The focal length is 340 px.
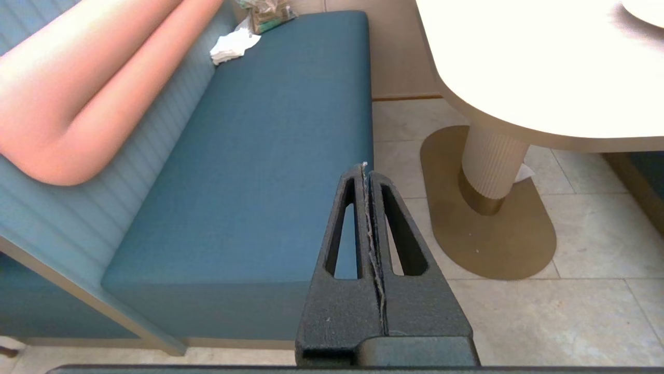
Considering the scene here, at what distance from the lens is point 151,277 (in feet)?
1.900

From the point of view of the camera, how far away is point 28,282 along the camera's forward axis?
0.598 meters

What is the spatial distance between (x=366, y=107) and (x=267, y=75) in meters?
0.354

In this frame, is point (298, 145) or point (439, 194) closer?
point (298, 145)

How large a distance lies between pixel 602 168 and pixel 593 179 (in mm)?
83

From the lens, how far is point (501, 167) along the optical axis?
1033 mm

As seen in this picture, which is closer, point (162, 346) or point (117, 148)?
point (117, 148)

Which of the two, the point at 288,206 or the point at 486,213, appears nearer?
the point at 288,206

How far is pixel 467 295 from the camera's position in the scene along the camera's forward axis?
101.5cm

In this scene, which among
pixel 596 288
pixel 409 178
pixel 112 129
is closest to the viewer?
pixel 112 129

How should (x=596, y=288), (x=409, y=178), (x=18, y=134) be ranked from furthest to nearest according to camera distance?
1. (x=409, y=178)
2. (x=596, y=288)
3. (x=18, y=134)

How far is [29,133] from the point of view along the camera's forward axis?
45.3 cm

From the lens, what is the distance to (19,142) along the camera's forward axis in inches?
17.54

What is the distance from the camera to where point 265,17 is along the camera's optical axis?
4.162ft

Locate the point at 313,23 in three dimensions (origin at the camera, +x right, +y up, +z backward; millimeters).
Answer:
(-72, 624, -1254)

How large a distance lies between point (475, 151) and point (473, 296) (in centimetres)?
45.2

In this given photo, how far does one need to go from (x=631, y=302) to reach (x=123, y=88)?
1407mm

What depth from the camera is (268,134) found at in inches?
32.16

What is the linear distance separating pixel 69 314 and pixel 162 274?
338 mm

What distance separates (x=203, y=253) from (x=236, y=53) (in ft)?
2.644

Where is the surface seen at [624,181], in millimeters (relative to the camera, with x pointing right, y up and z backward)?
(1094, 39, -1262)

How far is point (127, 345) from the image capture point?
97.1cm

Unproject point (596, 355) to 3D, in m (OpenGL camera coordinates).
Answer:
(0.692, -0.430, -0.883)
